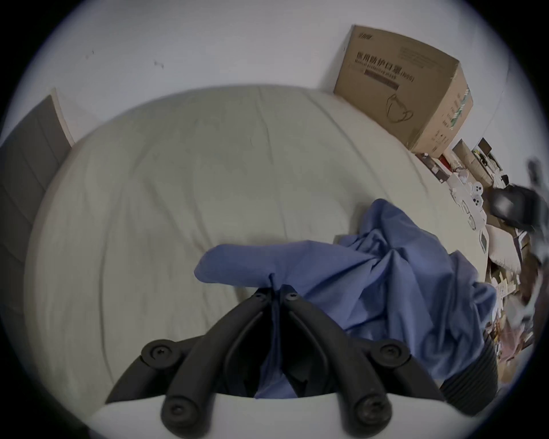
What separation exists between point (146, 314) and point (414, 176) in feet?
2.102

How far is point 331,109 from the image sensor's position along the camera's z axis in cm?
49.4

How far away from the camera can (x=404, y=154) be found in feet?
1.380

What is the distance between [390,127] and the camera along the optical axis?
52.6 cm

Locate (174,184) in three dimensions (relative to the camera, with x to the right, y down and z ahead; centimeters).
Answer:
(-15.3, -5.5, 21.6)

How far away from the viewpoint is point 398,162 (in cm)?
36.9

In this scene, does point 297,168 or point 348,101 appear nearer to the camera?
point 297,168

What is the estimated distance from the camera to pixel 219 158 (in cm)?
25.6

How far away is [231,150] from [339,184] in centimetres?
20.0

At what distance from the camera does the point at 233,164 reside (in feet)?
0.823

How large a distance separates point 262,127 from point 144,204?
0.937ft

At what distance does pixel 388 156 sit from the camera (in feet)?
1.223

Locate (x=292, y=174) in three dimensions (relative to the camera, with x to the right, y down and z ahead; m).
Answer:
(0.030, -0.074, 0.256)

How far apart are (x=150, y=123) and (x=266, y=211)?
45.6 centimetres

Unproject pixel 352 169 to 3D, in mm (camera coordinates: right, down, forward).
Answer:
(155, -101, 292)

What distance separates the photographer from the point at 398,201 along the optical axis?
27.0 centimetres

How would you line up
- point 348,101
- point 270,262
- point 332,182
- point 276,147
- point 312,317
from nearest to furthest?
point 312,317 → point 270,262 → point 332,182 → point 276,147 → point 348,101

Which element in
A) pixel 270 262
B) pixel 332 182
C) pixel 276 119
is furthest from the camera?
pixel 276 119

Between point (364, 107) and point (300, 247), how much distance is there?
2.841ft

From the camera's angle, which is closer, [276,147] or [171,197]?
[171,197]

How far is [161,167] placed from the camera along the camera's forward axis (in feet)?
0.760

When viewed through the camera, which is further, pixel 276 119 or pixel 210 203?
pixel 276 119

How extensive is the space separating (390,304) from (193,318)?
0.215 m
